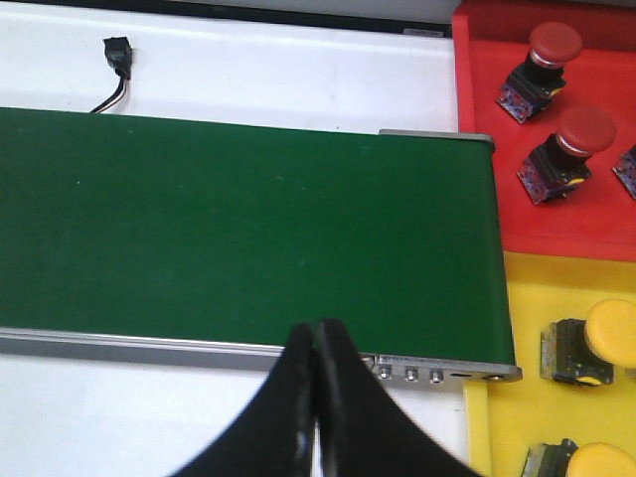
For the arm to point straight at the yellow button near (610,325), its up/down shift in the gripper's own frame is 7 centimetres down.
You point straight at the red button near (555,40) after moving 17 centimetres to the right and 7 centimetres up.
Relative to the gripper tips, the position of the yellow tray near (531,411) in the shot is lower.
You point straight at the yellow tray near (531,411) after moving 14 centimetres to the right and 15 centimetres down.
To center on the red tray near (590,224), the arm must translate right.
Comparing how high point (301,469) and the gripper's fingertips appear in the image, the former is lower.
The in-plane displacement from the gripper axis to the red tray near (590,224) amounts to 21 centimetres to the right and 6 centimetres down.
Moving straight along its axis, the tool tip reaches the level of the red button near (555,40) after 29 centimetres.
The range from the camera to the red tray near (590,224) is 38 centimetres.
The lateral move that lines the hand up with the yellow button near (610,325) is 16 centimetres to the right.
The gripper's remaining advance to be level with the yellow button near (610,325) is 13 centimetres.
